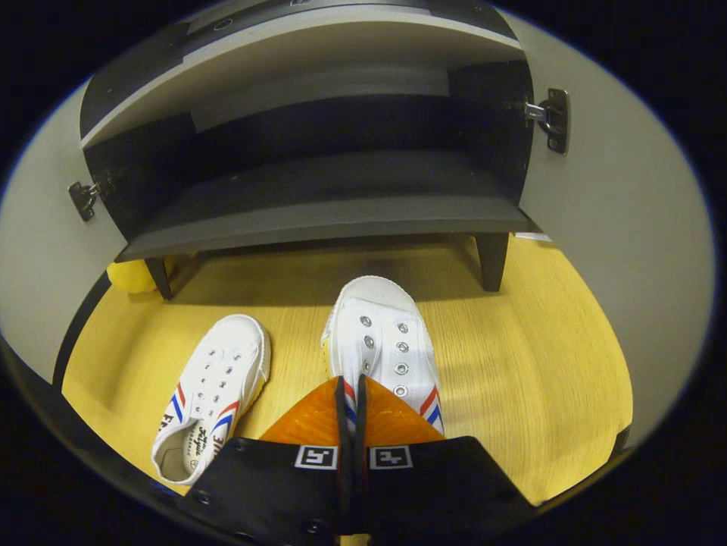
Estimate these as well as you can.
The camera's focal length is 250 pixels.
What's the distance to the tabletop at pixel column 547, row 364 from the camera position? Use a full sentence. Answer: Along the camera's viewing axis, the tabletop at pixel column 547, row 364 is 0.182 metres out.
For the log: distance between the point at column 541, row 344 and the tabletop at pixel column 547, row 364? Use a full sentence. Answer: Between the point at column 541, row 344 and the tabletop at pixel column 547, row 364, the distance is 0.027 metres.
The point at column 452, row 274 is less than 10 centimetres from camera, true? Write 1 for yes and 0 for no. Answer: 0
